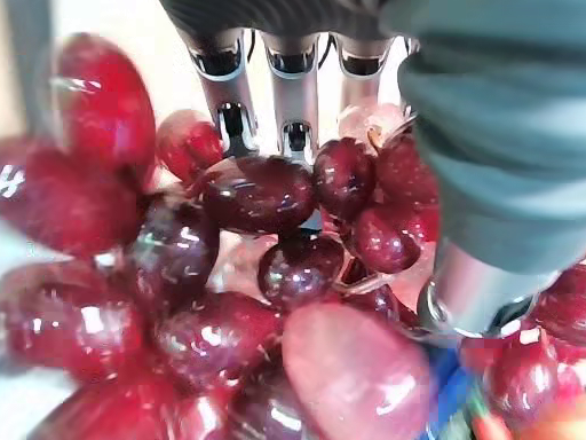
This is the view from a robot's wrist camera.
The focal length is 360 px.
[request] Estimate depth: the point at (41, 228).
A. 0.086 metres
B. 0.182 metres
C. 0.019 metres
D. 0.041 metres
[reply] A. 0.086 metres
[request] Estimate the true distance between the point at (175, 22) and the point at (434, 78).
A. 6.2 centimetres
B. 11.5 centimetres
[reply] A. 6.2 centimetres
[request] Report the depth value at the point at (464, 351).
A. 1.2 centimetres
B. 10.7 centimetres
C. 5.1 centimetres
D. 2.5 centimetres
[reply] B. 10.7 centimetres
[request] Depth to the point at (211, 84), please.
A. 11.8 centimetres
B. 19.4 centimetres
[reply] A. 11.8 centimetres
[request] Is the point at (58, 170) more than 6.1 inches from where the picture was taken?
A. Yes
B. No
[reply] B. No
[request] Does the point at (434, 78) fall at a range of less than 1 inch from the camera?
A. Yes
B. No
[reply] B. No
